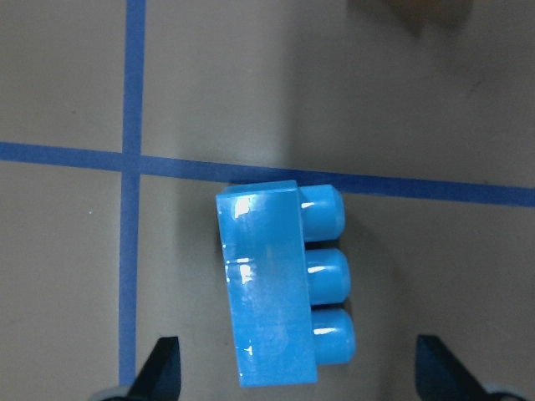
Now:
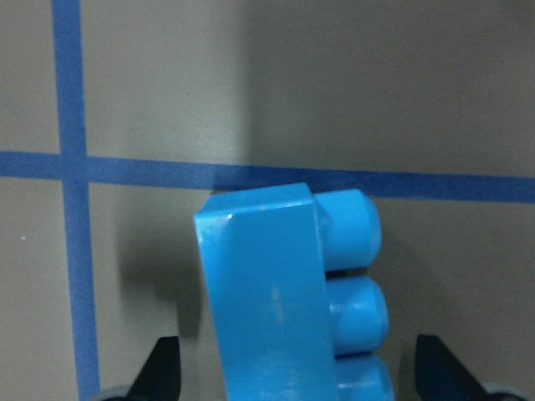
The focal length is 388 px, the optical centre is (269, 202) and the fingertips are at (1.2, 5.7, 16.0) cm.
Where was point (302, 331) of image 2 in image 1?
[287, 282]
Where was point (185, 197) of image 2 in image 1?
[210, 187]
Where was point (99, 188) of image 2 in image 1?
[148, 178]
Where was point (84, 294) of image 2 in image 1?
[130, 257]
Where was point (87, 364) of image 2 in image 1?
[127, 312]
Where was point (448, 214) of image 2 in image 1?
[399, 207]
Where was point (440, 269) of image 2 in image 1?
[394, 248]
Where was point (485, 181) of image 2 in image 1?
[425, 184]
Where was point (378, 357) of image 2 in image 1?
[344, 311]
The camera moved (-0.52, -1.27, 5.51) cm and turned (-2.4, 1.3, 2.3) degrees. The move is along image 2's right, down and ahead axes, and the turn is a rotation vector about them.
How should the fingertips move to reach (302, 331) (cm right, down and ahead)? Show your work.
In image 1: (287, 282)
Lens distortion: small
Corrected for the turn = (287, 282) rotated by (2.4, -1.3, -2.3) degrees = (281, 265)
Disparity in y = 265 − 331 = -66 px
Pixels from centre = 265 − 202 = 63 px
Depth = (focal length × move down − pixels from centre × move ahead) / disparity = (388 × (-1.27) − 63 × 5.51) / (-66) = (-492.76 − 347.13) / (-66) = -839.89 / (-66) = 12.7 cm
Right of the camera = (x − centre x) × depth / focal length = (302 − 269) × 12.7 / 388 = 1.1 cm
Down from the camera = (y − centre y) × depth / focal length = (331 − 202) × 12.7 / 388 = 4.2 cm
From the fingertips = (right, down, depth) − fingertips = (1.1, 4.2, 12.7) − (1.2, 5.7, 16.0) = (-0.1, -1.5, -3.3) cm
Would closing now pinch that exact spot? no
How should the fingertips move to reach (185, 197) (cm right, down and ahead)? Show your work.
In image 1: (210, 187)
Lens distortion: small
Corrected for the turn = (210, 187) rotated by (2.4, -1.3, -2.3) degrees = (200, 173)
Disparity in y = 173 − 197 = -24 px
Pixels from centre = 173 − 202 = -29 px
Depth = (focal length × move down − pixels from centre × move ahead) / disparity = (388 × (-1.27) − (-29) × 5.51) / (-24) = (-492.76 − (-159.79)) / (-24) = -332.97 / (-24) = 13.9 cm
Right of the camera = (x − centre x) × depth / focal length = (185 − 269) × 13.9 / 388 = -3.0 cm
Down from the camera = (y − centre y) × depth / focal length = (197 − 202) × 13.9 / 388 = -0.2 cm
From the fingertips = (right, down, depth) − fingertips = (-3.0, -0.2, 13.9) − (1.2, 5.7, 16.0) = (-4.2, -5.9, -2.1) cm
Would closing now pinch that exact spot? no
